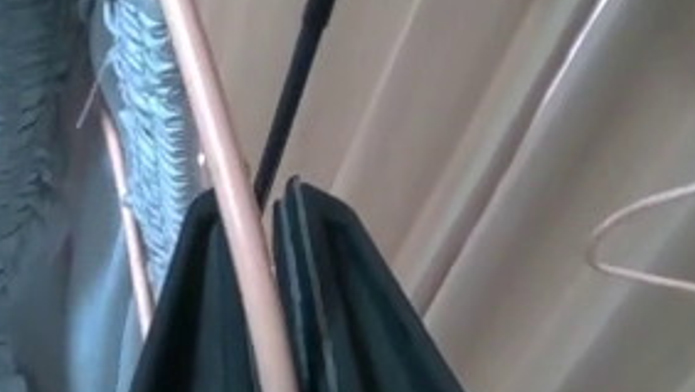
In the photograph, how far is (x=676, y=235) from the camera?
855 mm

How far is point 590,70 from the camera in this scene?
2.920 ft

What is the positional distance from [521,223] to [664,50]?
257 mm

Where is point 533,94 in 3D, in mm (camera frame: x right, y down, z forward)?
(199, -110, 944)

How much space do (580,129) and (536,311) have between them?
0.746 feet

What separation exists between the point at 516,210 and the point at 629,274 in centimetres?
16.1

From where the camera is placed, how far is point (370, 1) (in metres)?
1.086

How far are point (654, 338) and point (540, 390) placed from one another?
0.178 meters

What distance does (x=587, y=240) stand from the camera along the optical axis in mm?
928

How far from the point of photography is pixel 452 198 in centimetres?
106.3

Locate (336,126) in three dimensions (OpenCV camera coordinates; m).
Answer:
(-0.021, -0.099, 1.198)

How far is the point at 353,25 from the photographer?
44.17 inches

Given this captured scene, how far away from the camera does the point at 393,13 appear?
42.02 inches

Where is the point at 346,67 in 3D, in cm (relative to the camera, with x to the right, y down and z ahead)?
(-0.7, -17.8, 115.3)

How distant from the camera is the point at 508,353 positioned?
104.9cm

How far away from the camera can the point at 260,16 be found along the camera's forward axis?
128.7 cm
